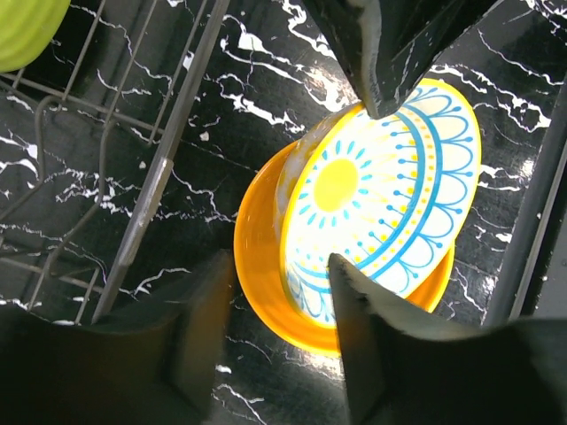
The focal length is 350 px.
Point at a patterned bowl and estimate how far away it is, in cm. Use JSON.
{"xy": [384, 189], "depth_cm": 20.1}
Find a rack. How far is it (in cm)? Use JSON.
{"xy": [58, 101], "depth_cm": 24.0}
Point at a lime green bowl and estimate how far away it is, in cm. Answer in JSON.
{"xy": [30, 22], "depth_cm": 20.9}
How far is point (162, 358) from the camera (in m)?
0.06
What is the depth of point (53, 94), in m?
0.24
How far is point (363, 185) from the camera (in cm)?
20.0
